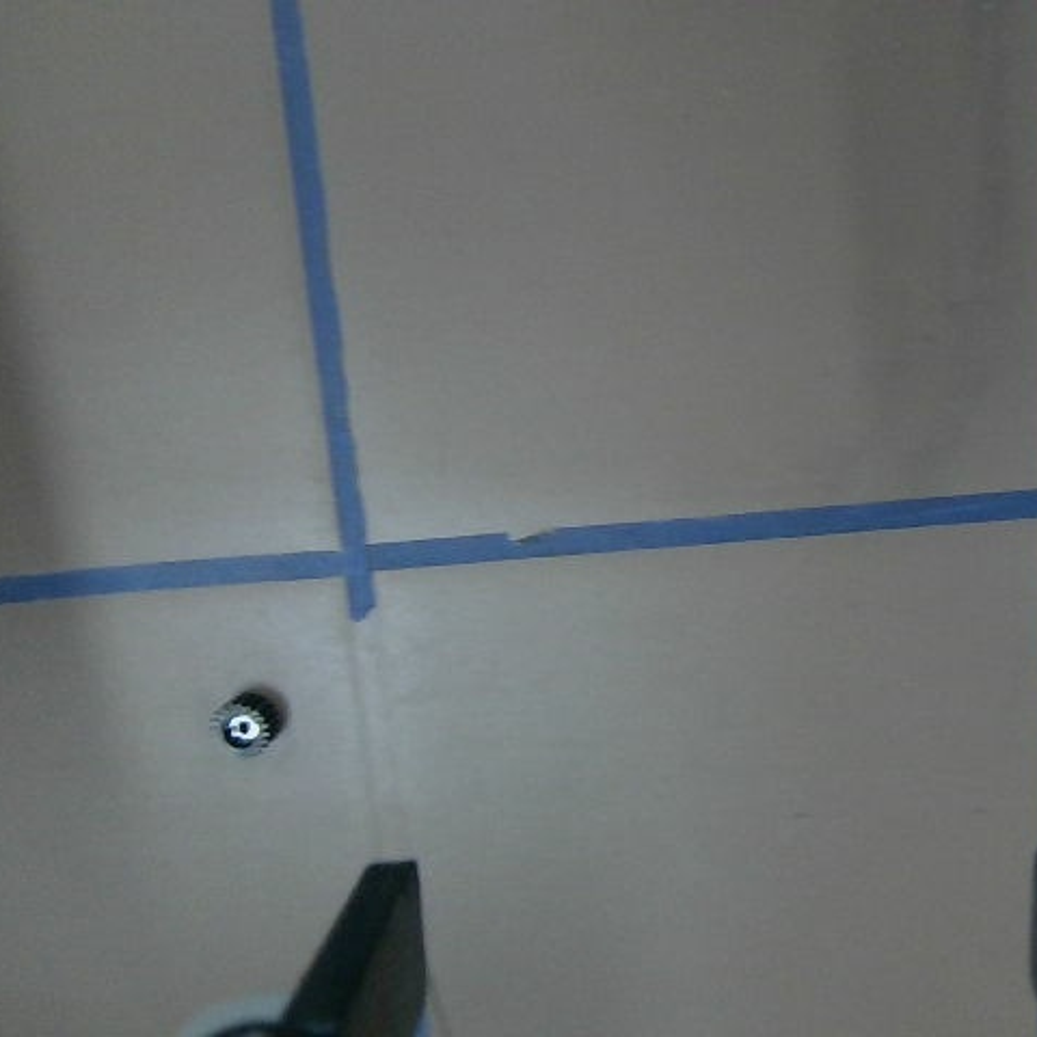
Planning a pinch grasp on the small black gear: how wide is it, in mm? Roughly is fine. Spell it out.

Twenty-three millimetres.

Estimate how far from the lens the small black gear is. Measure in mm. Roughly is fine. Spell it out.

Three hundred sixty-six millimetres.

